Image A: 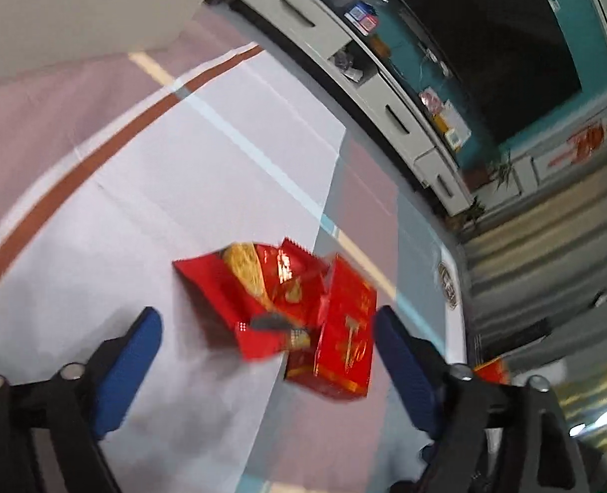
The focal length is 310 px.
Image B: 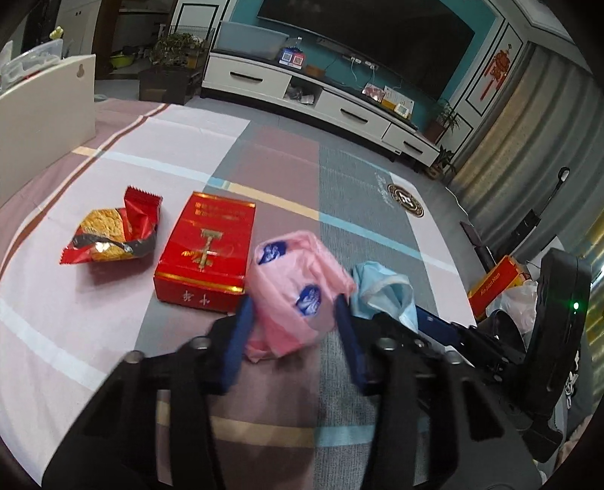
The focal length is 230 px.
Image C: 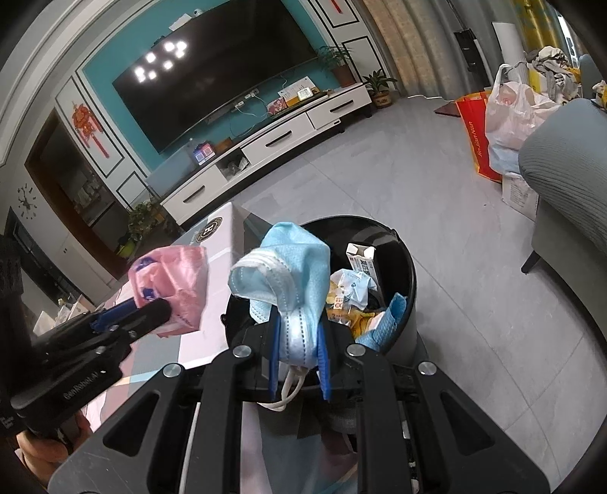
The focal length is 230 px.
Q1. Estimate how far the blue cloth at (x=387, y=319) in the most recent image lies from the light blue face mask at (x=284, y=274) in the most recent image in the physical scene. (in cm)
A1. 14.1

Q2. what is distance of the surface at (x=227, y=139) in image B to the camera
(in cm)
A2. 28.5

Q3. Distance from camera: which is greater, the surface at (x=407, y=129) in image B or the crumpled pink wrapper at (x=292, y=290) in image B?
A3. surface at (x=407, y=129) in image B

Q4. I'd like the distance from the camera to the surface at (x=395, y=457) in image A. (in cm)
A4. 21.9

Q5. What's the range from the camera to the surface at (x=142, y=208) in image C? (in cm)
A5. 179.1

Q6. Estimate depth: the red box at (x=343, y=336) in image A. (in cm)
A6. 18.6

